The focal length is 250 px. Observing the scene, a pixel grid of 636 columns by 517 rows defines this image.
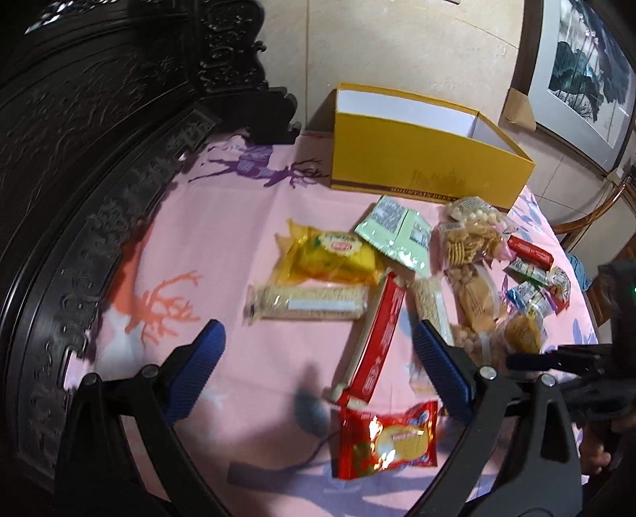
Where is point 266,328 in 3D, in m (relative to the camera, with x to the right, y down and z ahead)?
(-0.049, 0.070, 0.218)

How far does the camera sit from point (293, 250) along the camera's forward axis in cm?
24.4

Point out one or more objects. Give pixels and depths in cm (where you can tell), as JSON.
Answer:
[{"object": "clear cracker sleeve", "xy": [310, 304]}, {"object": "red biscuit packet", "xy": [387, 442], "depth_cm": 13.6}, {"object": "yellow box", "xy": [417, 167], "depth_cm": 30.3}, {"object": "green packet", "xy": [397, 235], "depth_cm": 25.5}, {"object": "long red packet", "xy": [379, 334], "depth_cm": 19.2}, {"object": "pink cloth", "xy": [223, 238], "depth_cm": 28.7}]

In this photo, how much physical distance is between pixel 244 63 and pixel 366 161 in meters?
0.29

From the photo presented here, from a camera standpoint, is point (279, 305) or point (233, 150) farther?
point (233, 150)

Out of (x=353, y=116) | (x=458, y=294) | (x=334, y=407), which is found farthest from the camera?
(x=353, y=116)

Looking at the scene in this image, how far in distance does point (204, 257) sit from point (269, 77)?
402 millimetres

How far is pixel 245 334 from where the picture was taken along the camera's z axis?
213 mm

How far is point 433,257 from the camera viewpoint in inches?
10.84

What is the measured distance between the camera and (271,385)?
0.18 metres

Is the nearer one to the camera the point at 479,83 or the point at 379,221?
the point at 379,221

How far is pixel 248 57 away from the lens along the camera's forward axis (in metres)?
0.31

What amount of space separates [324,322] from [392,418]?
0.355 feet

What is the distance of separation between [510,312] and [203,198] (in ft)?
1.48

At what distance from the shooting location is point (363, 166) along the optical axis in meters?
0.32

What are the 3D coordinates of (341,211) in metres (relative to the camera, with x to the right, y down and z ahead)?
(0.031, -0.056, 0.322)

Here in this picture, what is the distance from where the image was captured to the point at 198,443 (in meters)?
0.14

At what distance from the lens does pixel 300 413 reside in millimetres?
169
